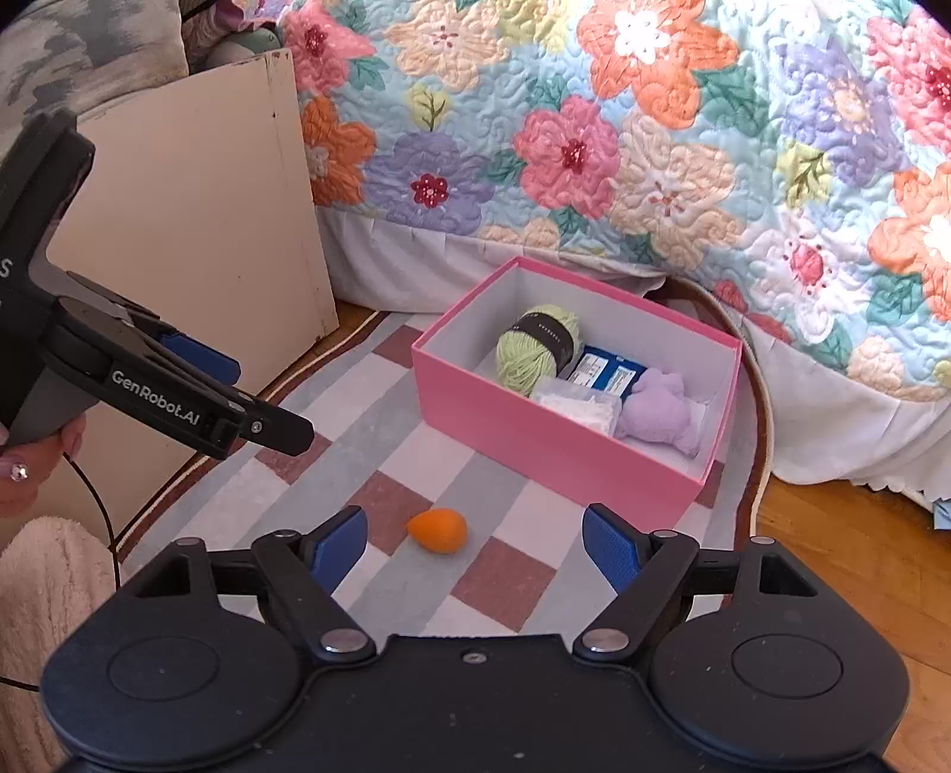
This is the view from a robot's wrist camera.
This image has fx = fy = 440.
[request] After a horizontal flip of this frame, like a selfie preview, where would the pink box near <648, 484> appear: right or left?
[reply] Left
[request] Which side edge of the image is the blue packet near <605, 371> not nearer to than the orange egg-shaped sponge, right or left?
[reply] Left
[request] Would moving the blue packet near <605, 371> a bit to the left, as the camera sees it, bring it sideways closer to the orange egg-shaped sponge?
[reply] Yes
